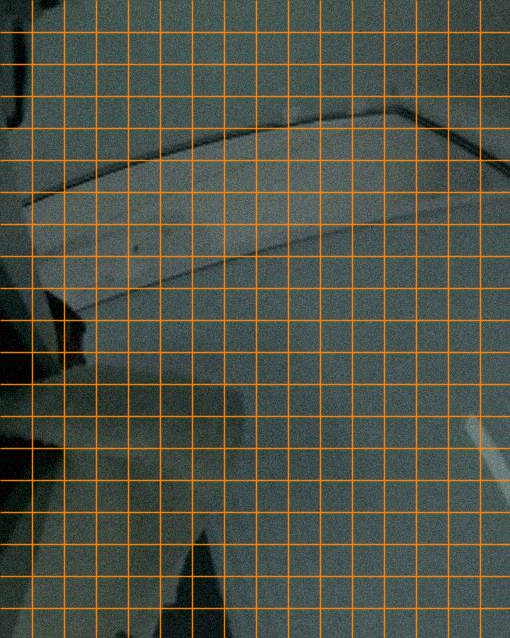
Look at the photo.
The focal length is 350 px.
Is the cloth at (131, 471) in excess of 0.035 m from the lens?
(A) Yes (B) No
A
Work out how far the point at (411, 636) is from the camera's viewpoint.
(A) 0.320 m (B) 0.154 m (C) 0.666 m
A
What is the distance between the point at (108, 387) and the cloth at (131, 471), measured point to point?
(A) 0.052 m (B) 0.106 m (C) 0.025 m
C
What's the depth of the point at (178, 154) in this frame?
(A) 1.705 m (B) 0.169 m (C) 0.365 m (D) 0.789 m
A
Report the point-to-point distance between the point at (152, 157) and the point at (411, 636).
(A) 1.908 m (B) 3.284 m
A
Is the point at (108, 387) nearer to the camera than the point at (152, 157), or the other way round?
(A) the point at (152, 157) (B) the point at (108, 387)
B
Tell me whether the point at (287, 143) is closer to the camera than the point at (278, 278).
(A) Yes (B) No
B
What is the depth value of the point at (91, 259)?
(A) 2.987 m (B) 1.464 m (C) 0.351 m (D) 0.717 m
B
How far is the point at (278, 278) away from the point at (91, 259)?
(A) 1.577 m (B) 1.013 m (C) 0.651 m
B
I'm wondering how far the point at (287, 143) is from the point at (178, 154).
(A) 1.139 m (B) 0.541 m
B
